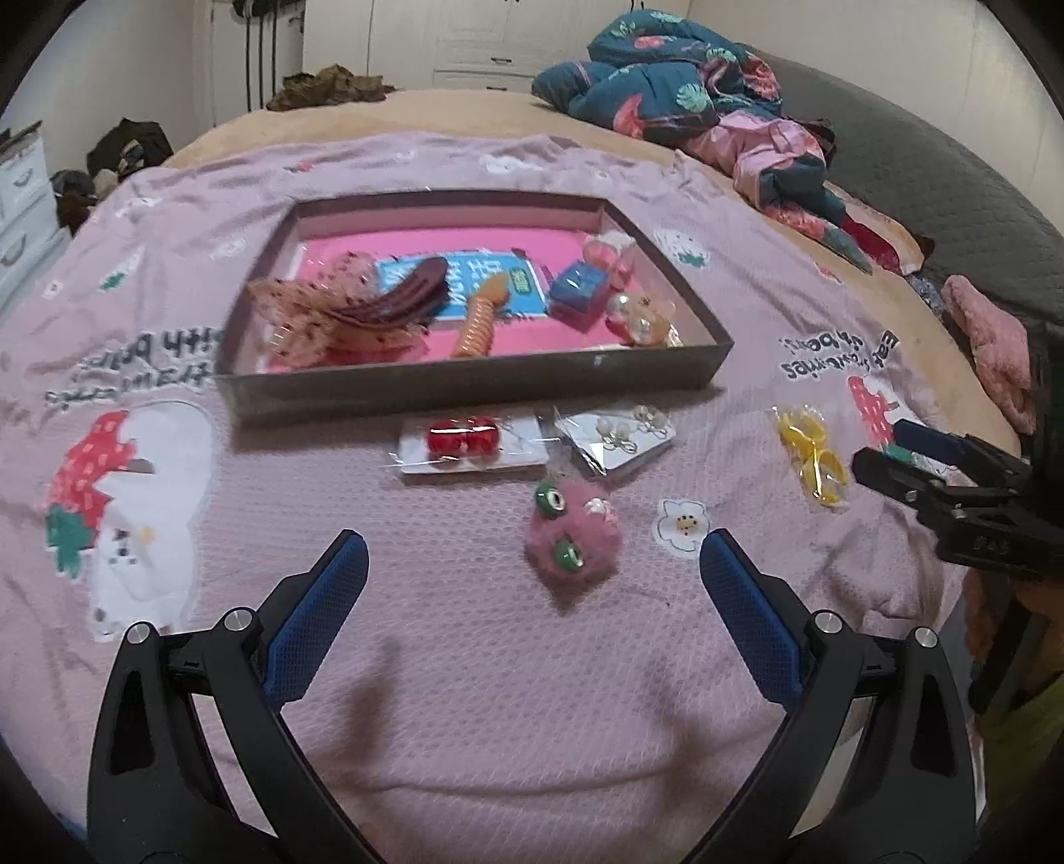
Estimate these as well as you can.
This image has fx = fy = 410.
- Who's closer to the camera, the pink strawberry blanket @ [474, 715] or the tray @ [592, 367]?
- The nearer one is the pink strawberry blanket.
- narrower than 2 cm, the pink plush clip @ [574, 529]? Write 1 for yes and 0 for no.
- 0
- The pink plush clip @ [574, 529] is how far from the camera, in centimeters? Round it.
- 15 cm or so.
